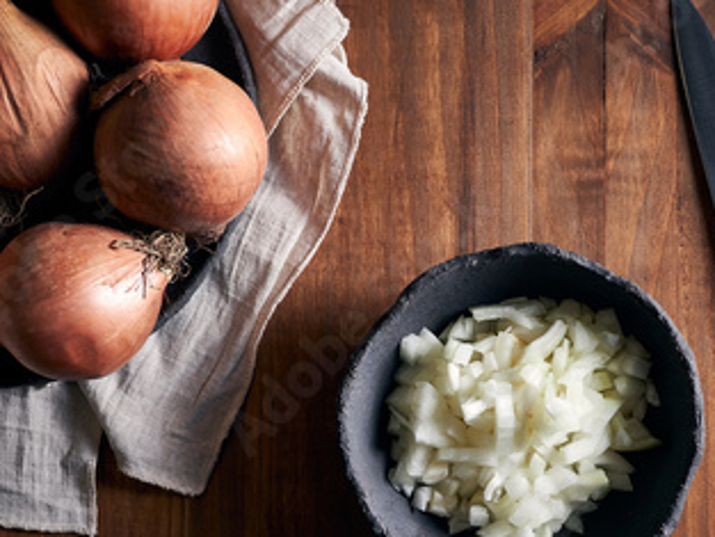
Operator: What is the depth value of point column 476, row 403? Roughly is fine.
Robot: 55 centimetres
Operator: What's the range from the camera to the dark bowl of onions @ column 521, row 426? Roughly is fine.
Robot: 55 centimetres
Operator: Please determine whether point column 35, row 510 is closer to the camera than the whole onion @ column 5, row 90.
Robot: nope
